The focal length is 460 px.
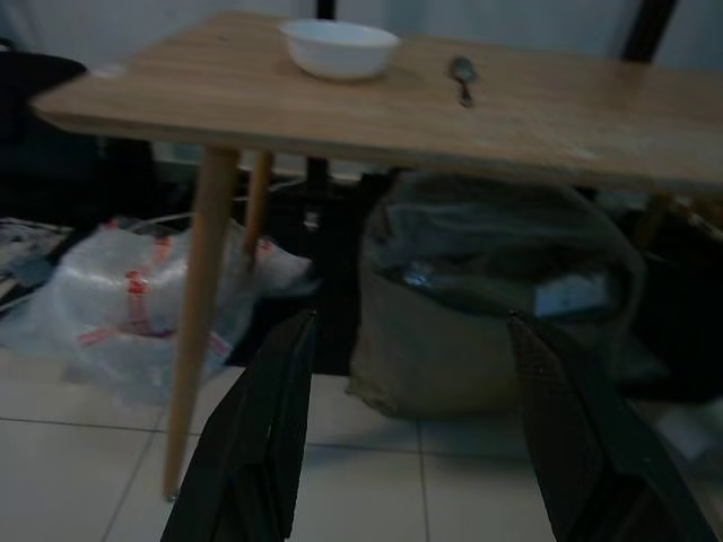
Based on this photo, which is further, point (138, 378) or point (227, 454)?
point (138, 378)

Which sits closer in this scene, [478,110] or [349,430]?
[478,110]

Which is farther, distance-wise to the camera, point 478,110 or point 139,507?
point 139,507

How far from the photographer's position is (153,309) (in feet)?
3.105

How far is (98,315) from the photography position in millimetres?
935

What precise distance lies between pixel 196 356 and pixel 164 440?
0.342m

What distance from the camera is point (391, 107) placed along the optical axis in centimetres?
49.3

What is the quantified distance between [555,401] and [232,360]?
1.040 meters

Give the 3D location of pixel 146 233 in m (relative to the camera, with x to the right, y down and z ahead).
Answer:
(-0.536, -0.079, 1.134)

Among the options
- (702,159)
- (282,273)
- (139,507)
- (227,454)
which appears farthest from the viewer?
(282,273)

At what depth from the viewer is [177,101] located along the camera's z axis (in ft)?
1.451

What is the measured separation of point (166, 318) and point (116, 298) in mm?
104

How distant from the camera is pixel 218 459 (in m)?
0.069

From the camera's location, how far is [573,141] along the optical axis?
1.539 ft

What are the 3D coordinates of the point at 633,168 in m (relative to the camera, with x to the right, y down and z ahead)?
(0.255, -0.090, 0.428)

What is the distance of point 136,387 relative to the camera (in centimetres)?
94.3

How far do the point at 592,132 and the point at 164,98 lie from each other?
1.465ft

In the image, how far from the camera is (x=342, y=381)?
1.053 m

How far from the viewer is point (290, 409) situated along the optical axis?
0.081m

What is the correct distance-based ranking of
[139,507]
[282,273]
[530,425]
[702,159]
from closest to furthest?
[530,425], [702,159], [139,507], [282,273]

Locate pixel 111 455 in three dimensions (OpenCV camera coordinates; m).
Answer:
(-0.467, 0.356, 0.848)

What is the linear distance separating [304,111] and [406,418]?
72.0cm

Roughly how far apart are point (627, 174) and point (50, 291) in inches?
40.62
